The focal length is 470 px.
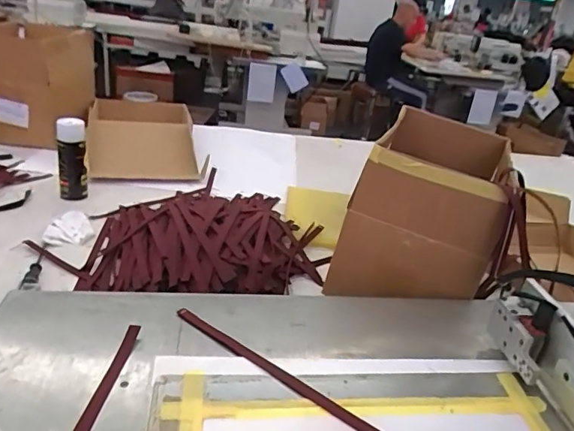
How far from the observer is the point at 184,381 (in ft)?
1.879

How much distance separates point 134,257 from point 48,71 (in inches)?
29.69

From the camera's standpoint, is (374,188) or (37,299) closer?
(37,299)

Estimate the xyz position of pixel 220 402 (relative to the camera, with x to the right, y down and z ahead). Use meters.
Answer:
(-0.078, 0.217, 0.552)

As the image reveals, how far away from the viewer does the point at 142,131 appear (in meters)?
1.544

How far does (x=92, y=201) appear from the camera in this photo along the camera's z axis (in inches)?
46.93

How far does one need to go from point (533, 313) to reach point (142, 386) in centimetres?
51.8

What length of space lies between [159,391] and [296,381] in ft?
0.546

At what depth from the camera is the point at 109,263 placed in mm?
962

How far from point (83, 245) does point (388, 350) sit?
0.670m

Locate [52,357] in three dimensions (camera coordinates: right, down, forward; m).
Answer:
(-0.303, 0.183, 0.613)

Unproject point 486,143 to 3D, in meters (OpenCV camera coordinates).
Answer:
(0.438, -0.159, 1.036)

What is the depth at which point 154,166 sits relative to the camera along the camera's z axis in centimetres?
148.2

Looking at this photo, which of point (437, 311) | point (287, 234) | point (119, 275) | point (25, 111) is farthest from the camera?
point (25, 111)

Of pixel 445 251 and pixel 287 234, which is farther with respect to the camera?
pixel 287 234

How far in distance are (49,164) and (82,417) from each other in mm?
983

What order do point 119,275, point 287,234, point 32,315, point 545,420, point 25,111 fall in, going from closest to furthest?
point 545,420 → point 32,315 → point 119,275 → point 287,234 → point 25,111

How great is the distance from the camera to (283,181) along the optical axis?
1.882m

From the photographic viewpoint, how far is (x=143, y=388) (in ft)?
1.855

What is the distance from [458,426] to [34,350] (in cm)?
53.6

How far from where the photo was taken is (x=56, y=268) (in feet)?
3.003

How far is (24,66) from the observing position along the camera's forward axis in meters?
1.373

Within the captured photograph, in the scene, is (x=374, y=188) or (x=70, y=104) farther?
(x=70, y=104)
